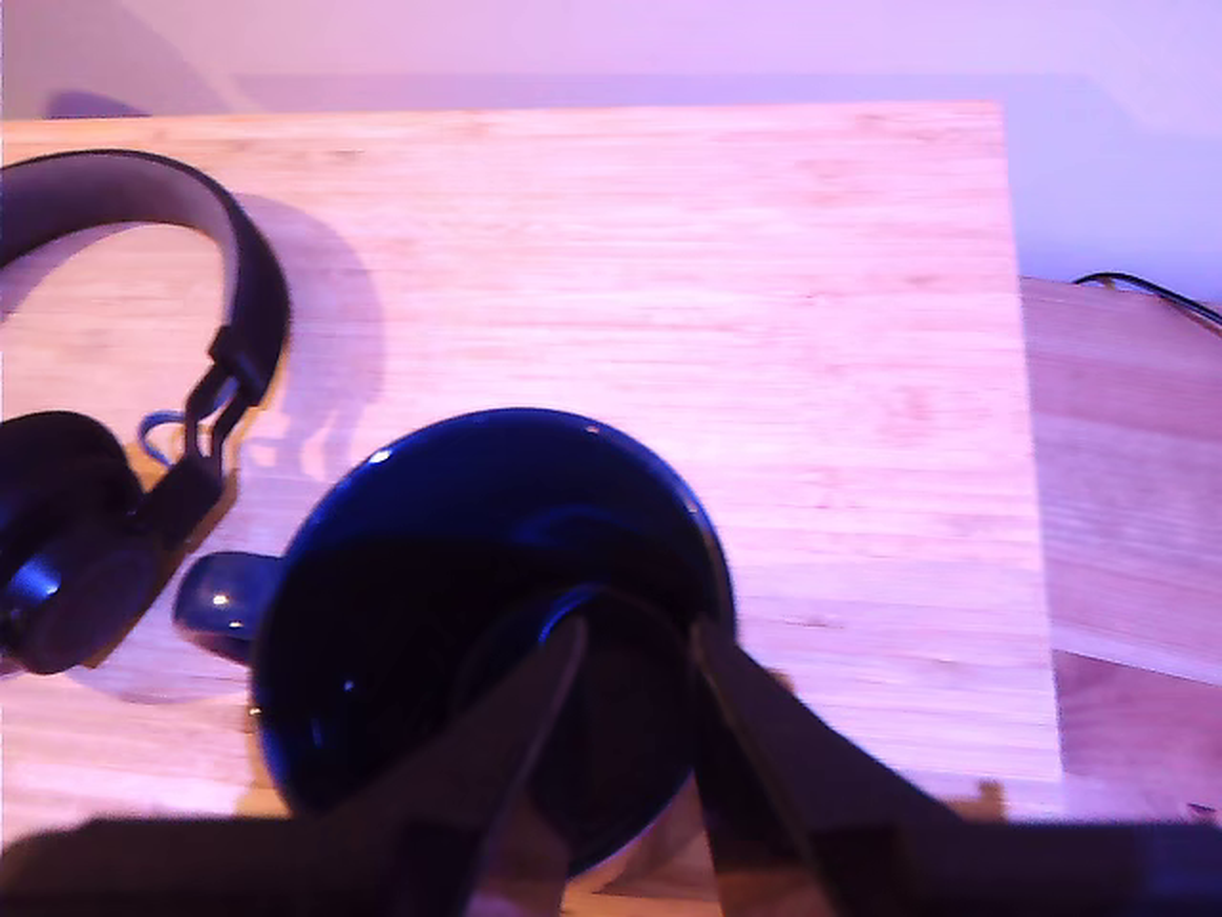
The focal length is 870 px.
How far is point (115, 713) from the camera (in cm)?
25.3
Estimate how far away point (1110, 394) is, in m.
0.406
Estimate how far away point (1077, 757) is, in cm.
35.1
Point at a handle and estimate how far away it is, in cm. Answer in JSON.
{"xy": [226, 591], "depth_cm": 17.0}
